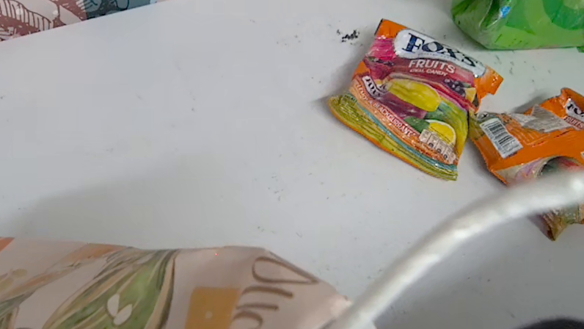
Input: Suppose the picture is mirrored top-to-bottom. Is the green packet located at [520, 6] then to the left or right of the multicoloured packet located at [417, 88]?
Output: Right
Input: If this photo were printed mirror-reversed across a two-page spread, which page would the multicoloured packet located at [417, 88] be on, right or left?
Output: Left
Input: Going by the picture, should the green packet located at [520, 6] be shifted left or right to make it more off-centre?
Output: Right
